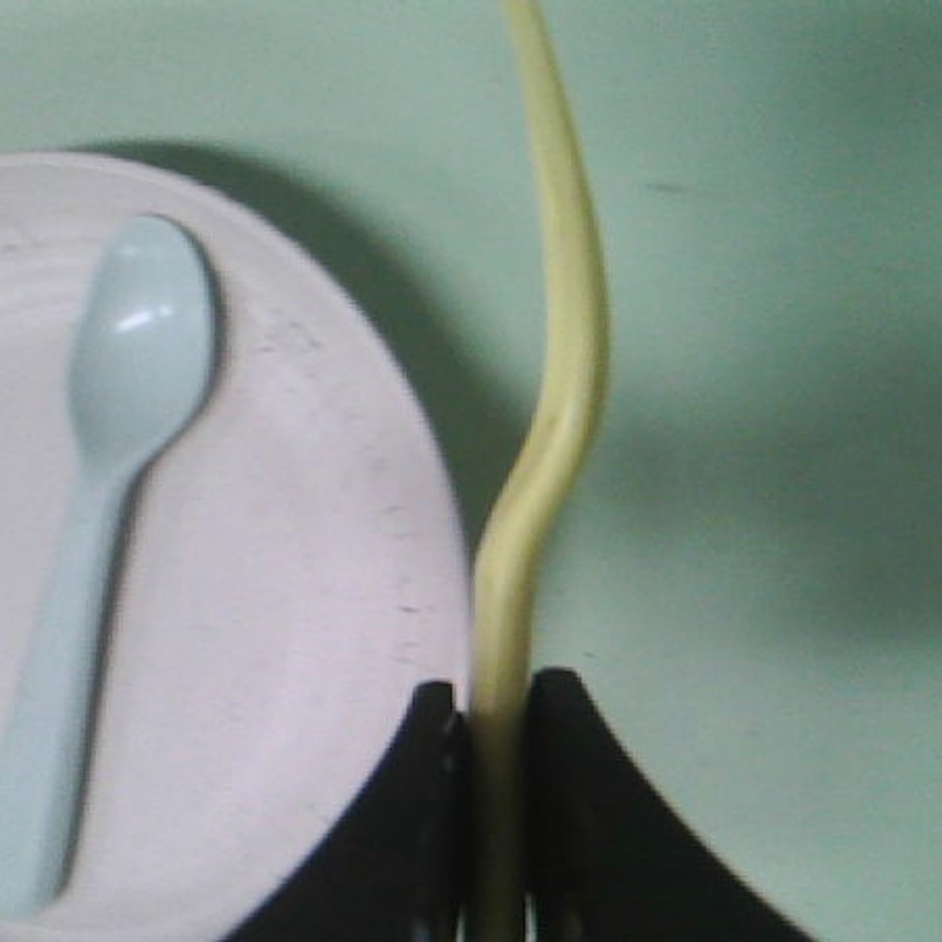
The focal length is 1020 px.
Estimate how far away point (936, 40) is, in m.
0.202
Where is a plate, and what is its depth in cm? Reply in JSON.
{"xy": [292, 588], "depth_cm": 22.2}
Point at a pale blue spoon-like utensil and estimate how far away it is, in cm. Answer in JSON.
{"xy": [144, 353], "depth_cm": 22.0}
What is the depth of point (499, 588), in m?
0.113
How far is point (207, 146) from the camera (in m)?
0.228
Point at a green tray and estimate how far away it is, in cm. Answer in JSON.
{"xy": [828, 595], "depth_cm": 20.7}
